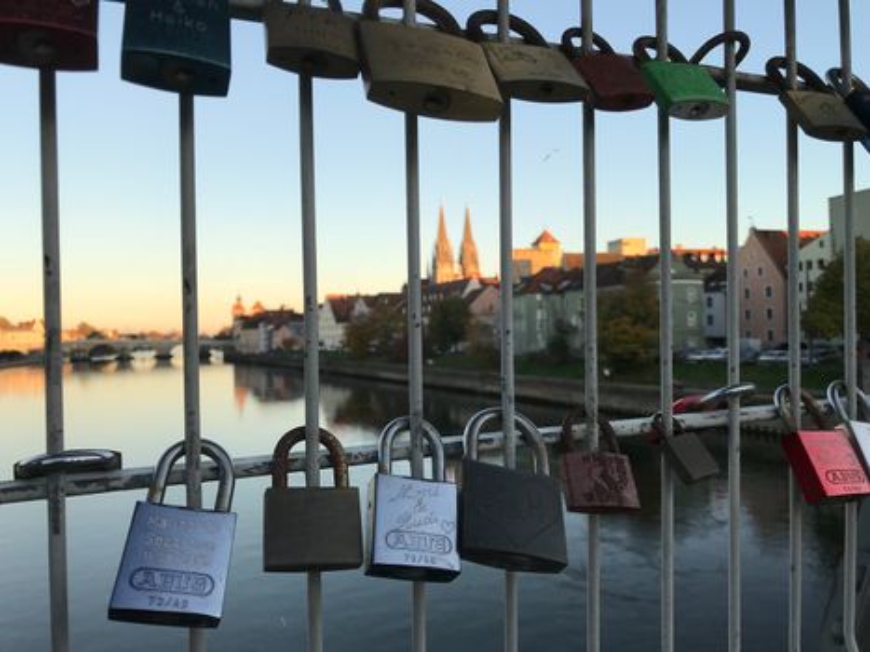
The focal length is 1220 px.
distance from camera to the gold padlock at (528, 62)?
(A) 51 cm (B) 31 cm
(A)

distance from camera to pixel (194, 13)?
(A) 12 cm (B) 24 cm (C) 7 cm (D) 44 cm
(D)

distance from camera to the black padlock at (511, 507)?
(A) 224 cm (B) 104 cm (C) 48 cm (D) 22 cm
(C)

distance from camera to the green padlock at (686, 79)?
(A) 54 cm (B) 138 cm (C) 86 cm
(A)

